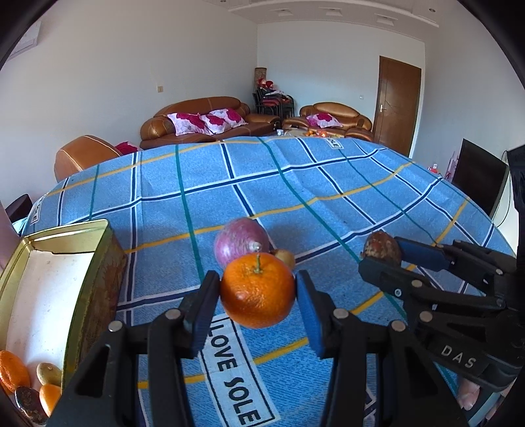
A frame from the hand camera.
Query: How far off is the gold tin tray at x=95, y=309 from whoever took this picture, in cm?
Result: Around 10.9cm.
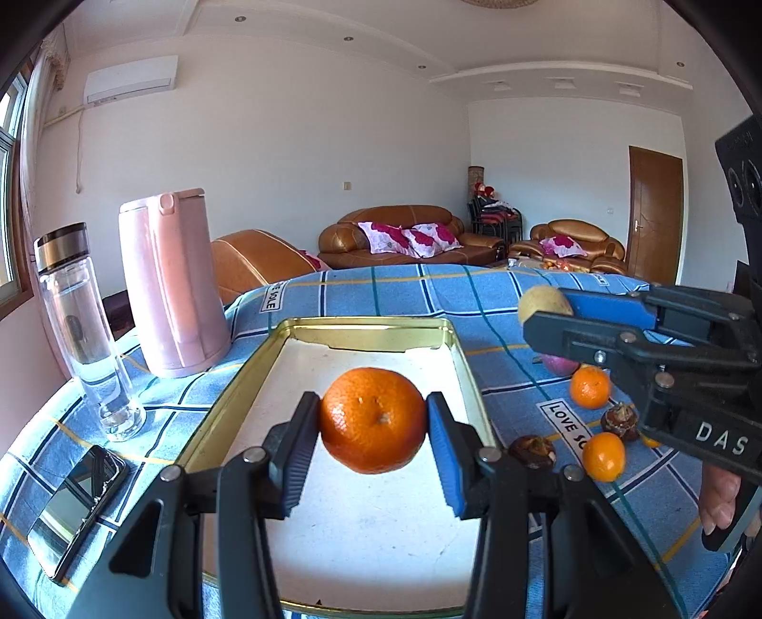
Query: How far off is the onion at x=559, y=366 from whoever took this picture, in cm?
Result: Around 26.3cm.
